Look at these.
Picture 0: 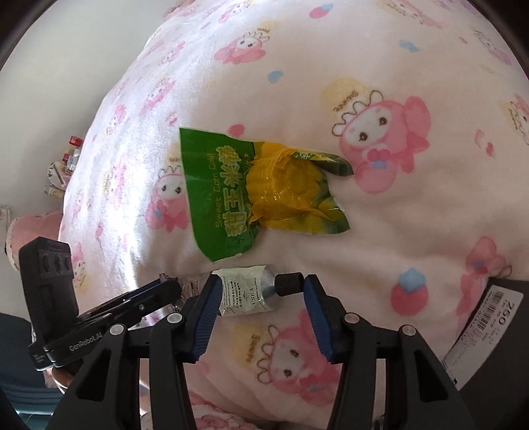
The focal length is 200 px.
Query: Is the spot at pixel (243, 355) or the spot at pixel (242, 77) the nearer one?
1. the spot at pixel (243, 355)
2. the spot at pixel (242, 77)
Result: 1.
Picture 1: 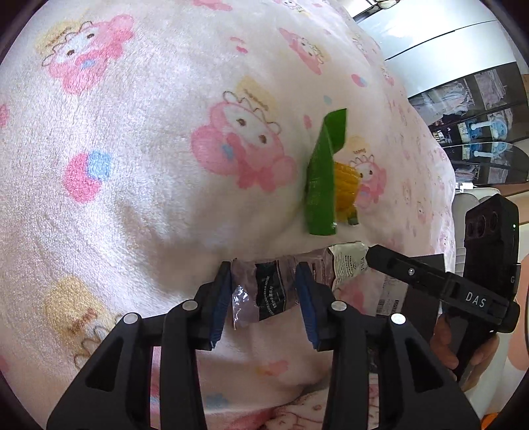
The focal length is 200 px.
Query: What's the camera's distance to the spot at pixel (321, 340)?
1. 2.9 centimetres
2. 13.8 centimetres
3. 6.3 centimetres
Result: 3.
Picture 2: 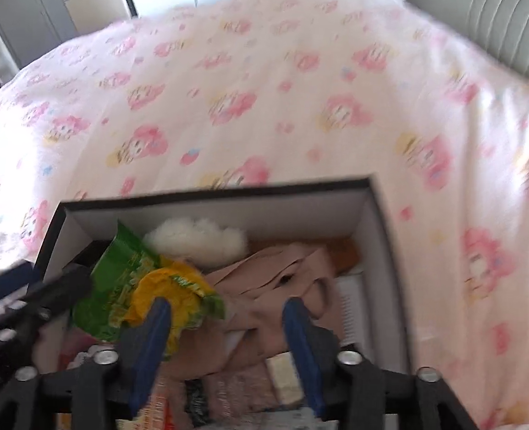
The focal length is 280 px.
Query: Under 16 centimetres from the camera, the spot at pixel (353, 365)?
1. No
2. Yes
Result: 2.
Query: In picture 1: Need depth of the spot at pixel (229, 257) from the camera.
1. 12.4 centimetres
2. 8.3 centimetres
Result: 1.
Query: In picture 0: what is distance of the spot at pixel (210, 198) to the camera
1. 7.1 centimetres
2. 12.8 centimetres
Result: 2.
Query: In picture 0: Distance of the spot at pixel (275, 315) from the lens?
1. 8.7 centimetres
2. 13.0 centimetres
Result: 2.
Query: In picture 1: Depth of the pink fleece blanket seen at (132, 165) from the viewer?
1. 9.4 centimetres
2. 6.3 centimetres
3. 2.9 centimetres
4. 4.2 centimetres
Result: 1.
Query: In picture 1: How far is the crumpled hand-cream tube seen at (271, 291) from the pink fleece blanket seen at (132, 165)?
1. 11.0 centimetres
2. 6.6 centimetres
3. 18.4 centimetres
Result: 1.
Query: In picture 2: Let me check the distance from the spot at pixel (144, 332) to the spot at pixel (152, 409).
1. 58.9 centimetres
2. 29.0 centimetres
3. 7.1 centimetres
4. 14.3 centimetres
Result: 4.
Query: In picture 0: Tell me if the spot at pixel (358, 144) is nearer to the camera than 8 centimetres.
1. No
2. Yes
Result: 1.
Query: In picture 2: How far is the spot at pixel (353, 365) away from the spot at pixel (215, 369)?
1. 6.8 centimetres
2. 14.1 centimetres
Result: 2.
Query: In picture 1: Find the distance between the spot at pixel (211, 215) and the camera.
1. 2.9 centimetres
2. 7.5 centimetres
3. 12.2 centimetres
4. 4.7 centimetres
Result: 3.
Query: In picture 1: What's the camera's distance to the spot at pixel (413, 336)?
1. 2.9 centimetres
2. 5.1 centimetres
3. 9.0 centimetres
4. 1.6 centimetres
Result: 2.
